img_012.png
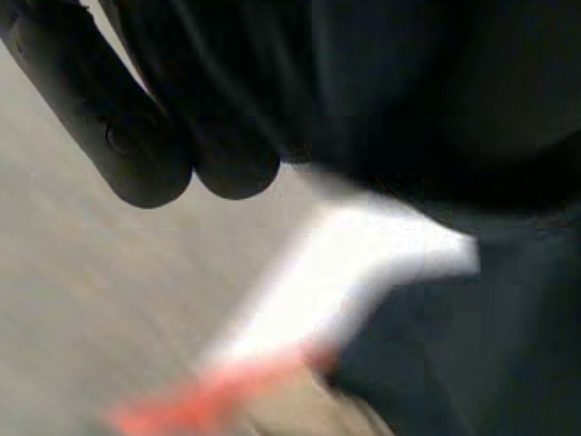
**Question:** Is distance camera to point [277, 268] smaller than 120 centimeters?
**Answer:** Yes.

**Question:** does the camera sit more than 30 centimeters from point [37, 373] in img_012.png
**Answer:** Yes.

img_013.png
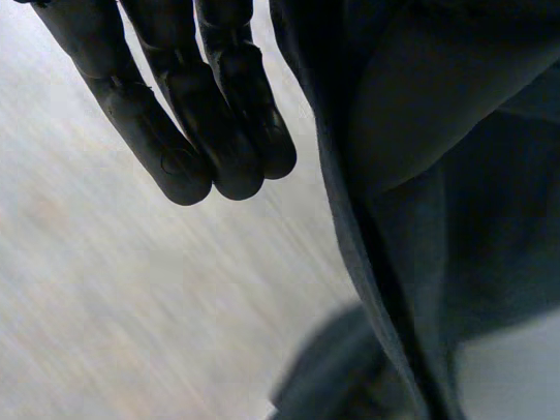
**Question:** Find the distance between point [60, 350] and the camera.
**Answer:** 49.0 centimeters.

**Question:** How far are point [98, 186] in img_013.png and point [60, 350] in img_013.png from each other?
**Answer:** 20.3 centimeters.

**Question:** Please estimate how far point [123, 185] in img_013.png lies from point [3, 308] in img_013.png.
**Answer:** 19.8 centimeters.

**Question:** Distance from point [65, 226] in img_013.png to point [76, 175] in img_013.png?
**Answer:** 6.4 centimeters.

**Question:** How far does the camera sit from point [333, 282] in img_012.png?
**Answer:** 62.7 centimeters.

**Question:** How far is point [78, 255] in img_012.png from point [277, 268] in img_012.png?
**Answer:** 19.6 centimeters.

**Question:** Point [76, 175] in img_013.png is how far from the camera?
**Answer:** 50.6 centimeters.

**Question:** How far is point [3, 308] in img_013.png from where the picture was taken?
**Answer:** 47.9 centimeters.

